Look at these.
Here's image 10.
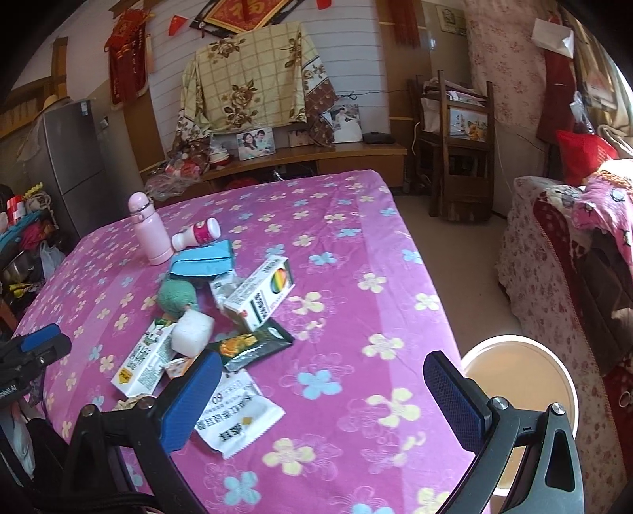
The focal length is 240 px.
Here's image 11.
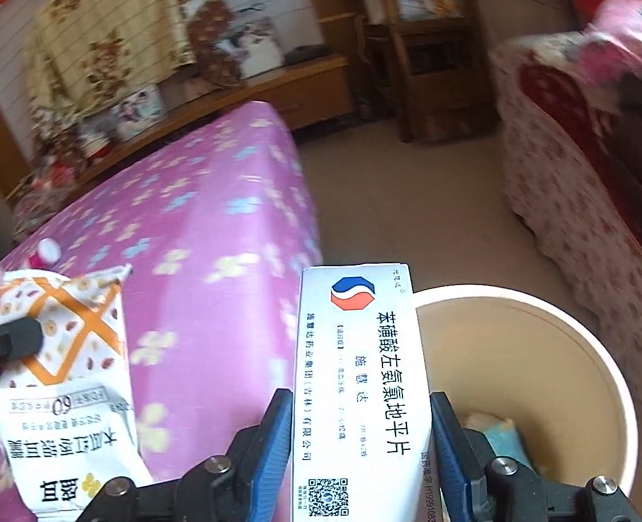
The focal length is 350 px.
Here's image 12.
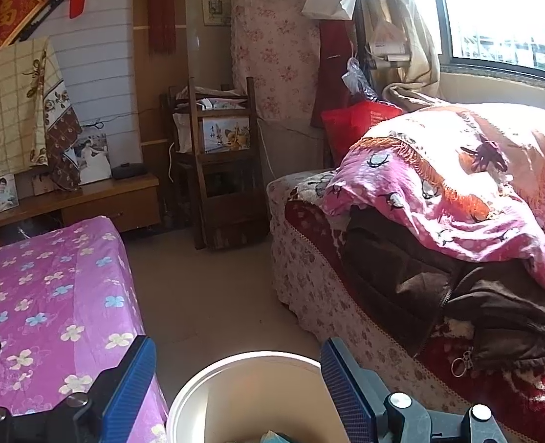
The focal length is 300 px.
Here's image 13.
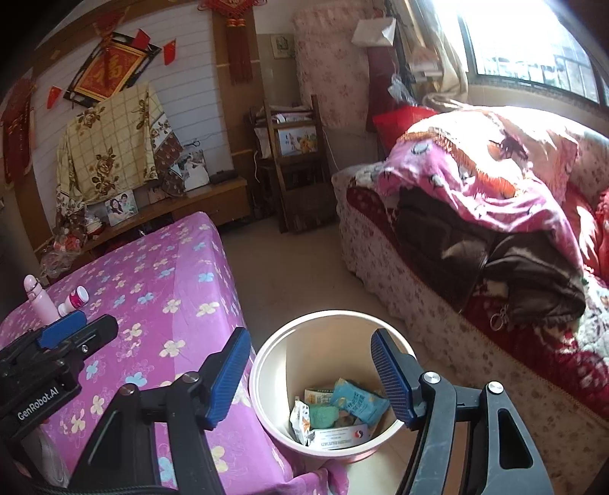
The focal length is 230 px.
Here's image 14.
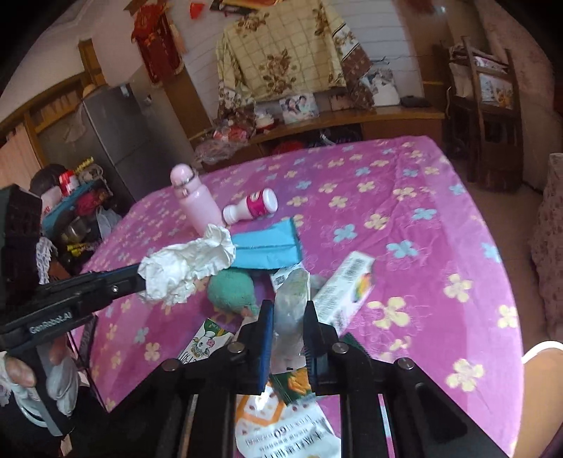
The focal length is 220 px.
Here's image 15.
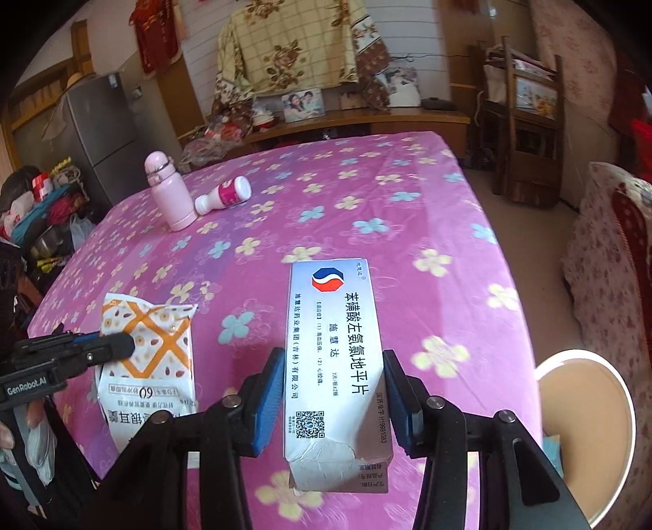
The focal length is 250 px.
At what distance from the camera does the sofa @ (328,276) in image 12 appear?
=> about 30.2 inches
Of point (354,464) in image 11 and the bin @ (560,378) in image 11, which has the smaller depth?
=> point (354,464) in image 11
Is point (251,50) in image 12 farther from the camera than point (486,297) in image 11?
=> yes
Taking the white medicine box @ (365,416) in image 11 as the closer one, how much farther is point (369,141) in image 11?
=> about 54.2 inches
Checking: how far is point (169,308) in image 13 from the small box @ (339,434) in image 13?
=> about 16.2 inches
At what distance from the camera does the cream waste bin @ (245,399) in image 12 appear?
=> about 17.5 inches
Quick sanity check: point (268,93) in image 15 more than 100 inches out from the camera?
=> no
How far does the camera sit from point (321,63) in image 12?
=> about 55.6 inches
